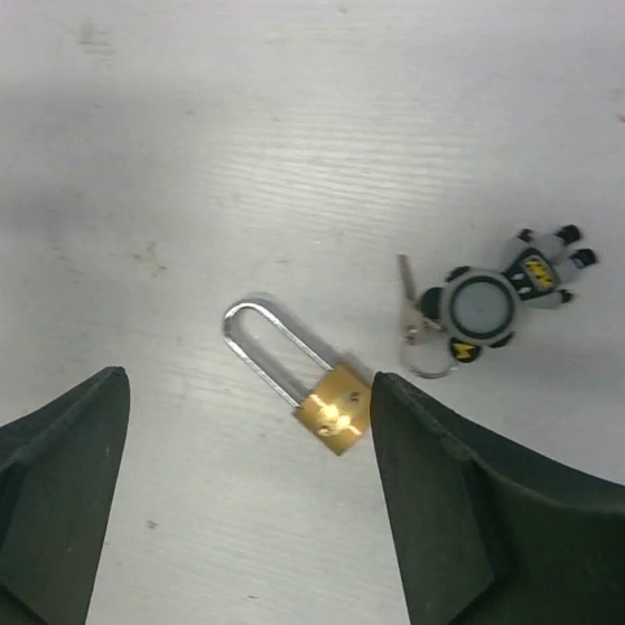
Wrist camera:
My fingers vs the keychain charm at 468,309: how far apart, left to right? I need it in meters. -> 0.075 meters right
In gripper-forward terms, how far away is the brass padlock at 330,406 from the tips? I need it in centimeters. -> 3.5 centimeters
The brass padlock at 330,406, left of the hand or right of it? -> right
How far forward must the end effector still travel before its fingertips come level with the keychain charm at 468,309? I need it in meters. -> 0.044 meters
